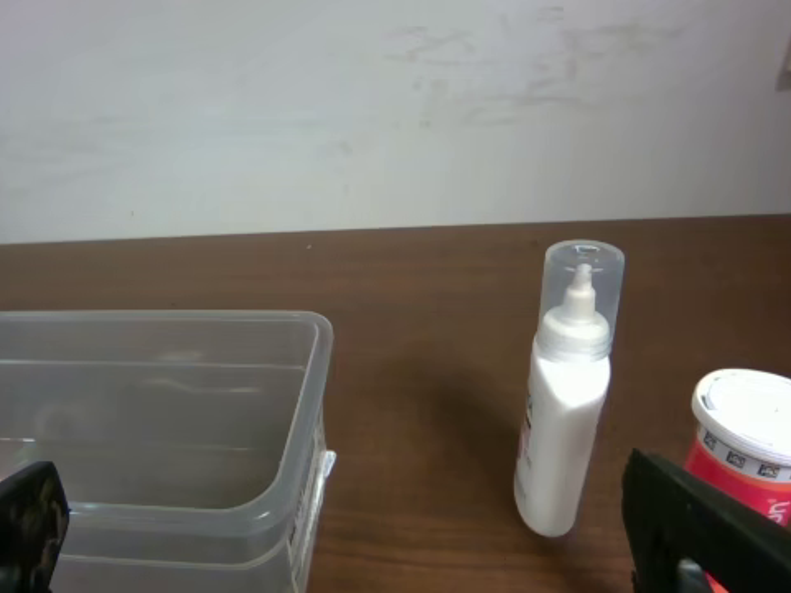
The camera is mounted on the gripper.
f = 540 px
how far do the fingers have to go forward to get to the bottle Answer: About 11.6 centimetres.
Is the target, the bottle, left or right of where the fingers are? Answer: Right.
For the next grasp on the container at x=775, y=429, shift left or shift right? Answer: Right.
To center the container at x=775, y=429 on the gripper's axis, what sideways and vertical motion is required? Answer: 15.3 centimetres right and 4.5 centimetres down.
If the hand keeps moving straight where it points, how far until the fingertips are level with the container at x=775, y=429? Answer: About 7.4 centimetres.
